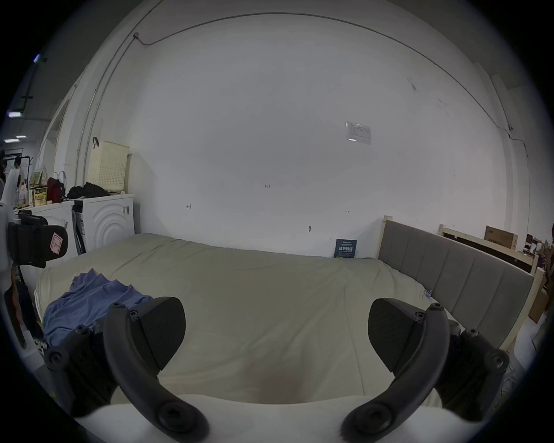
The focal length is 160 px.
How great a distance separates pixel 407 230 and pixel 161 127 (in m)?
2.158

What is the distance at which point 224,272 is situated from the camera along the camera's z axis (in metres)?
0.778

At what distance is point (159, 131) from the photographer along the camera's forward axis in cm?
114.2

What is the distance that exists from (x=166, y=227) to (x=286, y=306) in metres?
1.282

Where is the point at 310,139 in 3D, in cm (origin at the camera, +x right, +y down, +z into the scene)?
(25.2, -61.6, 111.3)

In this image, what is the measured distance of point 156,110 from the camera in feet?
3.626

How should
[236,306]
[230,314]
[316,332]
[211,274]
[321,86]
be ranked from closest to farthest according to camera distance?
1. [316,332]
2. [230,314]
3. [236,306]
4. [211,274]
5. [321,86]

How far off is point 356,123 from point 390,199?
0.682 m

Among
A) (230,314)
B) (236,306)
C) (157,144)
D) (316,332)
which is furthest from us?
(157,144)

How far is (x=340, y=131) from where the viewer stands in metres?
1.088

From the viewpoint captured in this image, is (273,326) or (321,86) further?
(321,86)

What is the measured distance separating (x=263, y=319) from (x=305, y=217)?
0.844 meters

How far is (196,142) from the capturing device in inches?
45.32

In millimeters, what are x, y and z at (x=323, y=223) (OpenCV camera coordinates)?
(345, 14, 1202)

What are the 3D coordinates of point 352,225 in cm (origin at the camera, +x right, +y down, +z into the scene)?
(58.4, 3.3, 119.2)

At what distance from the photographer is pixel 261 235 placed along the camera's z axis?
1237mm

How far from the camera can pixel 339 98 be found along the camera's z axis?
1.039 metres

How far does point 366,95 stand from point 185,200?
5.936 ft

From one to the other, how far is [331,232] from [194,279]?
0.984 m

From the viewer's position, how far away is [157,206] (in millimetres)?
1251

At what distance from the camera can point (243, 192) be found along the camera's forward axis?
119.6cm

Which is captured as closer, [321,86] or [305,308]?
[305,308]

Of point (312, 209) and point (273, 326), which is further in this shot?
point (312, 209)
